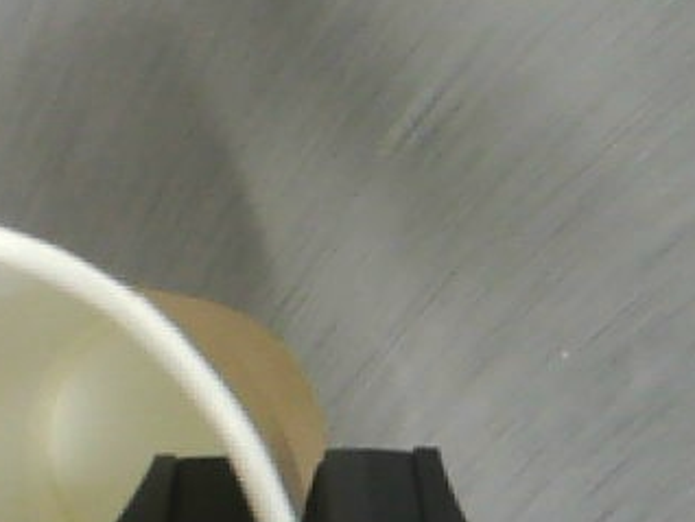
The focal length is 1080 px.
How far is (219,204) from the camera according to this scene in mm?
309

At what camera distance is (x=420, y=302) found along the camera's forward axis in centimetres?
29.3

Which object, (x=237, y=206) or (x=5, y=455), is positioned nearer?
(x=5, y=455)

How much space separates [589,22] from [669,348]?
87mm

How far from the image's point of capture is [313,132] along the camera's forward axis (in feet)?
1.00

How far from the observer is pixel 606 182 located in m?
0.28

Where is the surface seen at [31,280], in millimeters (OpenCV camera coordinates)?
(-42, 3, 142)

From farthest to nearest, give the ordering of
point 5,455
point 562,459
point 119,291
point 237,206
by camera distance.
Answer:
1. point 237,206
2. point 562,459
3. point 5,455
4. point 119,291

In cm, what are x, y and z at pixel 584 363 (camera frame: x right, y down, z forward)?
(6.1, 2.7, 28.2)

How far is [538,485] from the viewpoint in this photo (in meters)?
0.28

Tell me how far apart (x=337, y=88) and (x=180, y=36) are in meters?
0.05

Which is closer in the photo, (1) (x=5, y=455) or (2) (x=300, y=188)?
(1) (x=5, y=455)

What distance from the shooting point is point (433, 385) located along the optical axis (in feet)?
0.95

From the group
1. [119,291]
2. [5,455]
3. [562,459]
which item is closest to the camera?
[119,291]

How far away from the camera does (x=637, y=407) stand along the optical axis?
27.8 cm

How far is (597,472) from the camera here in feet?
0.91

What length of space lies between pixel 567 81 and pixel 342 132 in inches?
2.44

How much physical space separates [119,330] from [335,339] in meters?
0.12

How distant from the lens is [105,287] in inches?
4.02

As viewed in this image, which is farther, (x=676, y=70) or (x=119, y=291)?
(x=676, y=70)

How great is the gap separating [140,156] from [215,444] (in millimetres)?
137

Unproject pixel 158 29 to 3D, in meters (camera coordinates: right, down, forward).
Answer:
(-0.056, -0.069, 0.318)

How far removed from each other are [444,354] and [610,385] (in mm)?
43
